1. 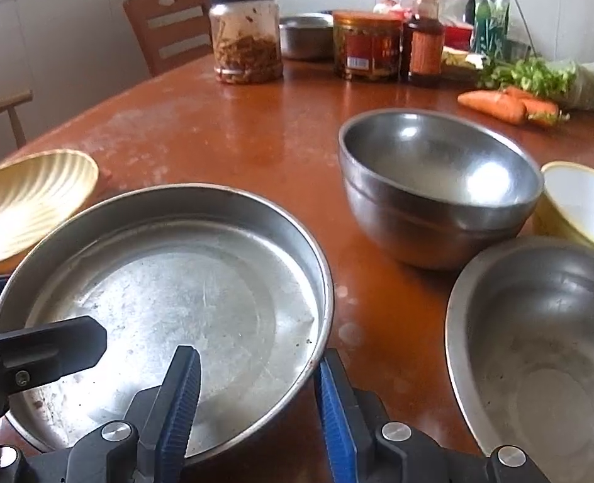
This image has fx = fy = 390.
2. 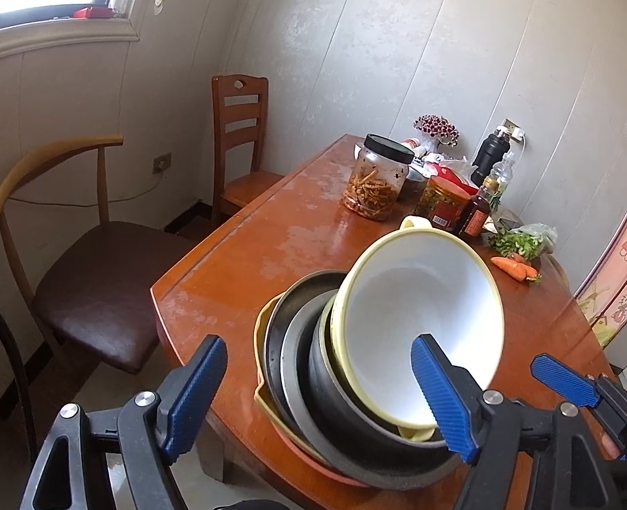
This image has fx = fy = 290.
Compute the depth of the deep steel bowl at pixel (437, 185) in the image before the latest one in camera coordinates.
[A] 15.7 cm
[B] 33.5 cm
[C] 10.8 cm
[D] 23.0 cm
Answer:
D
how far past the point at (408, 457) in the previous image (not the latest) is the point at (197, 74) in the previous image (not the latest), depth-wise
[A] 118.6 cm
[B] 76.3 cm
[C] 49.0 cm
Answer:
C
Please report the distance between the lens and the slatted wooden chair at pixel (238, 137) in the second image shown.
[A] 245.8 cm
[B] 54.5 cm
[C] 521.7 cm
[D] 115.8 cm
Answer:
D
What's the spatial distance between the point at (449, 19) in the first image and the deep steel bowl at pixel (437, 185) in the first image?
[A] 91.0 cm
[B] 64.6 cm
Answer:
B
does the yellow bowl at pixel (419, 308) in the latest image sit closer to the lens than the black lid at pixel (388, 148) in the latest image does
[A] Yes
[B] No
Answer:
A
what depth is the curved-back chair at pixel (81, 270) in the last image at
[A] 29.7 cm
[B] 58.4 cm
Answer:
B
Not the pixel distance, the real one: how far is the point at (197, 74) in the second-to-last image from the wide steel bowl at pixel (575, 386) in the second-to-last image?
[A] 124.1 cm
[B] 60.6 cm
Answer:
B
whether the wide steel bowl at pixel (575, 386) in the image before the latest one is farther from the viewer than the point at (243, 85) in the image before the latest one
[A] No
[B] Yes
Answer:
A
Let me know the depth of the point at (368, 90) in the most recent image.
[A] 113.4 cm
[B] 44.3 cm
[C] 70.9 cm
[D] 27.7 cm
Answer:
A
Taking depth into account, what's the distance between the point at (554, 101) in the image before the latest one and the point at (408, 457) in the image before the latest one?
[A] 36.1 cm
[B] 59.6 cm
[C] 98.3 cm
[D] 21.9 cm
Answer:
B
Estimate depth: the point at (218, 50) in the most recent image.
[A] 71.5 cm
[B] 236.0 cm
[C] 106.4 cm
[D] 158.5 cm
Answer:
C
